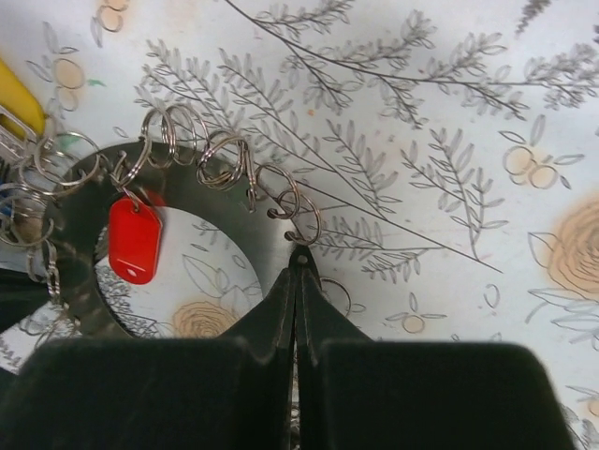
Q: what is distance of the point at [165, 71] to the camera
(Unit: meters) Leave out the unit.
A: 0.134
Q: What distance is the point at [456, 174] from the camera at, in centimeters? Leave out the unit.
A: 12.9
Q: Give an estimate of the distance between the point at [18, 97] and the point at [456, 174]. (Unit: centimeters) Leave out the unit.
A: 17.4
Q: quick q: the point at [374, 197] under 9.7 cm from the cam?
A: no
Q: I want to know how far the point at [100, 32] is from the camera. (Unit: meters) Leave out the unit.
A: 0.133
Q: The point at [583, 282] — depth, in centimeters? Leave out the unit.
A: 13.6
